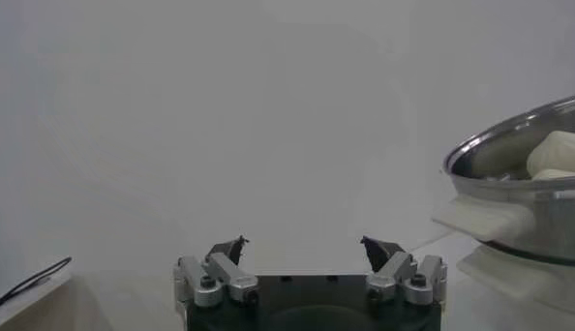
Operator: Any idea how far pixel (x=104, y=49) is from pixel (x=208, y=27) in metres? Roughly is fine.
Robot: Just about 0.19 m.
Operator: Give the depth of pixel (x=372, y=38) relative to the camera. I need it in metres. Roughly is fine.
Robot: Looks like 0.60 m.
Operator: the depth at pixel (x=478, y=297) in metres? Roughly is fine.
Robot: Pixel (x=478, y=297) sits about 0.45 m away.
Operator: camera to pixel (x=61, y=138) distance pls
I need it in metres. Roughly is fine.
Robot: It's roughly 0.58 m from the lens.
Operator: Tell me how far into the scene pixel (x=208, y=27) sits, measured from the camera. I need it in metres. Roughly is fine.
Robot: Maybe 0.58 m.
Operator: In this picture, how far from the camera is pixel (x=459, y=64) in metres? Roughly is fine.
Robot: Close to 0.62 m.
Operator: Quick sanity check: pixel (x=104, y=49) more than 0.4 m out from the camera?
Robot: yep
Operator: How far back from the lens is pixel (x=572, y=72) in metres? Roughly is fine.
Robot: 0.63 m.
